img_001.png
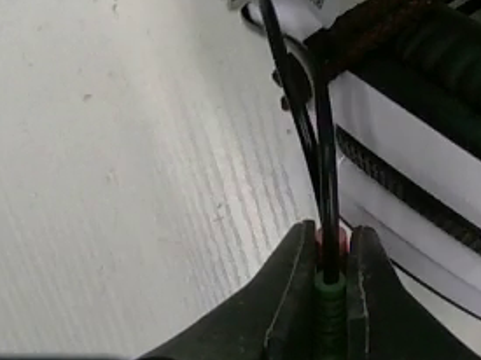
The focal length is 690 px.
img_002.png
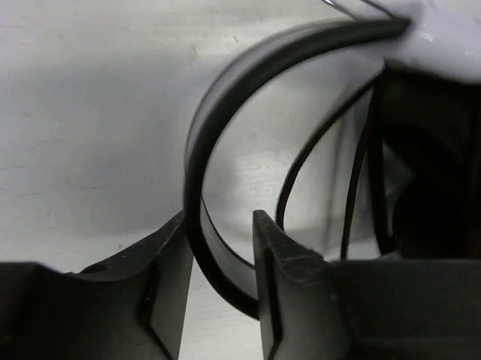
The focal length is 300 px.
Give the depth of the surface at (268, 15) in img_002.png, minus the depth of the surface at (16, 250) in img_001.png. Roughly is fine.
-109 millimeters.
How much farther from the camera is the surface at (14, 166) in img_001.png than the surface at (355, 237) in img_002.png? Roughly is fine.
51 millimeters.
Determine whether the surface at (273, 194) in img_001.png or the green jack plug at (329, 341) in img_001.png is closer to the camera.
The green jack plug at (329, 341) in img_001.png.
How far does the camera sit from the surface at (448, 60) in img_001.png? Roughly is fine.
128 millimeters.
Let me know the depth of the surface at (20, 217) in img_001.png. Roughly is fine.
259 millimeters.
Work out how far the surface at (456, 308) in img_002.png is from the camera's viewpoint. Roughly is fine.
32 millimeters.
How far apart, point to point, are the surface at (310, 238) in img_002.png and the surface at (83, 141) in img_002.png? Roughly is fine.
152 millimeters.
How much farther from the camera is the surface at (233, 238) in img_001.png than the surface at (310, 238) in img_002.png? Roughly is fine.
38 millimeters.
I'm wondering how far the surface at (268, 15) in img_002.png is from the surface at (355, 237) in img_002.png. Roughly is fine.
153 millimeters.
